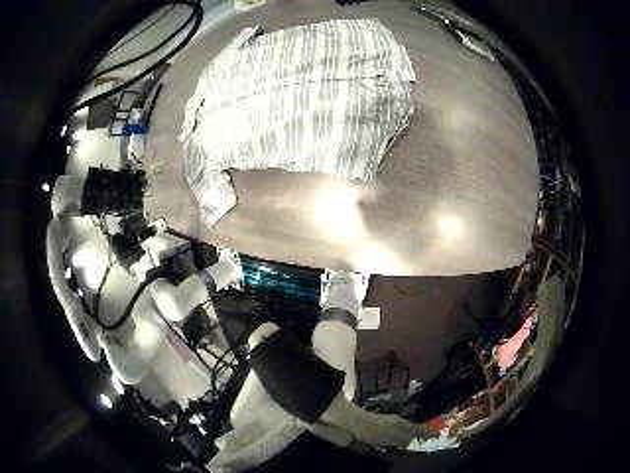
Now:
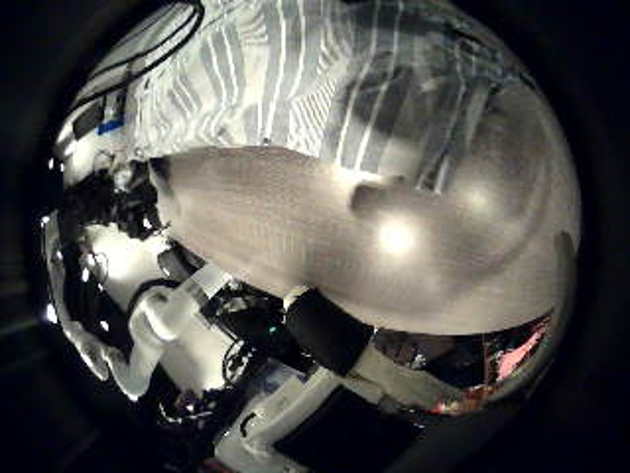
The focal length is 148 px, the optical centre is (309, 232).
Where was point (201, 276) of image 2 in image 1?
[215, 270]
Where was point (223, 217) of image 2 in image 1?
[267, 207]
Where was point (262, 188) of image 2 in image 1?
[299, 189]
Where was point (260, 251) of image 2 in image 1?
[289, 226]
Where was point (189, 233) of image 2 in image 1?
[222, 225]
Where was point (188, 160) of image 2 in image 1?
[247, 172]
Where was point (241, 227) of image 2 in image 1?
[279, 212]
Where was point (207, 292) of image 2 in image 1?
[218, 284]
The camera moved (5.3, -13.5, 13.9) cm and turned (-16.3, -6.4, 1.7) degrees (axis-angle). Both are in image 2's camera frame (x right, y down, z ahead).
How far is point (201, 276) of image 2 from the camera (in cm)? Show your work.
In image 1: (215, 270)
Lens distortion: too large to triangulate
Depth by eye ≈ 39.2 cm
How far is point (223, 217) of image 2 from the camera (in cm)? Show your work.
In image 1: (267, 207)
Lens distortion: too large to triangulate
Depth by eye ≈ 19.0 cm
